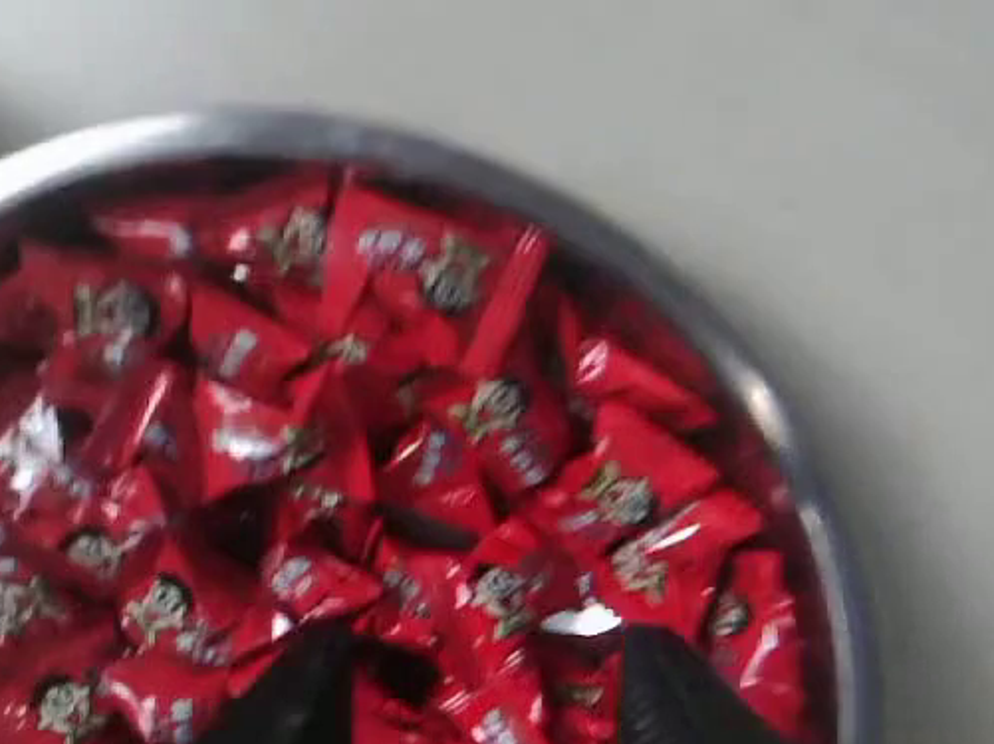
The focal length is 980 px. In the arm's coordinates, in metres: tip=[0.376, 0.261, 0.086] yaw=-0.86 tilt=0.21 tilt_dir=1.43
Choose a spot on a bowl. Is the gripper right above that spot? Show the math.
Bowl: at (28, 189)
Going straight down, the gripper lands at: (540, 500)
Gap right in the picture ≈ -0.097 m
Gap up in the picture ≈ 0.061 m
Picture right, in the arm's axes = (cos(yaw), sin(yaw)) = (cos(-0.86), sin(-0.86)) = (0.652, -0.758)
Picture up, in the arm's axes = (-sin(yaw), cos(yaw)) = (0.758, 0.652)
Move = gap right × picture right + gap up × picture up = -0.097 × (0.652, -0.758) + 0.061 × (0.758, 0.652) = (-0.017, 0.113) m
New position = tip + move = (0.376, 0.261) + (-0.017, 0.113) = (0.359, 0.374) m
Length of the move = √((-0.017)² + 0.113²) = 0.114 m
Lined up (within 0.02 m)? 0.114 ≥ 0.02, so no
